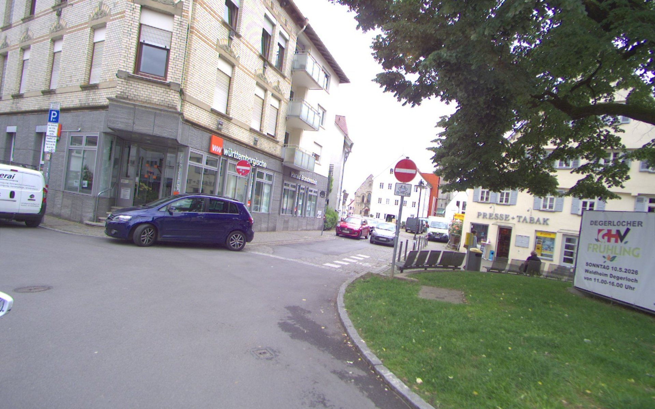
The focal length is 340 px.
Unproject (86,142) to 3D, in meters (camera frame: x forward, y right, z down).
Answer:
(11.98, -8.64, -2.44)

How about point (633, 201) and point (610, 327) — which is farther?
point (633, 201)

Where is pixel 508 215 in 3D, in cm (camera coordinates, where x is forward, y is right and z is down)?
(2249, 1201, 10)

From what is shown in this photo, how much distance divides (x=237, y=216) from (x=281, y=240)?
4903 millimetres

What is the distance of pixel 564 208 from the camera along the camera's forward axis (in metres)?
20.4

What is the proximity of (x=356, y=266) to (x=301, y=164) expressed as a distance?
961cm

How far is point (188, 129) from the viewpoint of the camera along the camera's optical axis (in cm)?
1213

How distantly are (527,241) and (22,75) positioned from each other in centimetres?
2869

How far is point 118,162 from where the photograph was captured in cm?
1264

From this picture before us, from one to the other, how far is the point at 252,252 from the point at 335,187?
74.2ft

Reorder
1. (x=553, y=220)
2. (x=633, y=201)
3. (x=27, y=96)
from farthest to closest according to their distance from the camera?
1. (x=553, y=220)
2. (x=633, y=201)
3. (x=27, y=96)

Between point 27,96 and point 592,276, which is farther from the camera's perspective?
point 27,96

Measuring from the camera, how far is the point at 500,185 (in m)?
10.3

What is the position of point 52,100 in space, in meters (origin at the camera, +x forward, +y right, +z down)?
(13.60, -11.20, -4.42)

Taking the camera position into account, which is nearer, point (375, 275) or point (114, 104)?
point (375, 275)

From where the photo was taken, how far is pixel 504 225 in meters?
21.9

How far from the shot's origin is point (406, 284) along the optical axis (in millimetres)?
7876

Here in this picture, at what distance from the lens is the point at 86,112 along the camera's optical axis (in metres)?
12.0

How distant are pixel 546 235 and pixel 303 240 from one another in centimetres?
1536

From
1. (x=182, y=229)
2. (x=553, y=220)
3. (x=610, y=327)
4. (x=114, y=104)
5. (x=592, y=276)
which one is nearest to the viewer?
(x=610, y=327)

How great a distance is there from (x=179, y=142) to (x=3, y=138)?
10449 mm

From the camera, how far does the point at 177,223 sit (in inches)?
372

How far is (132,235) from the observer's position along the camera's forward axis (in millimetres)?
9158
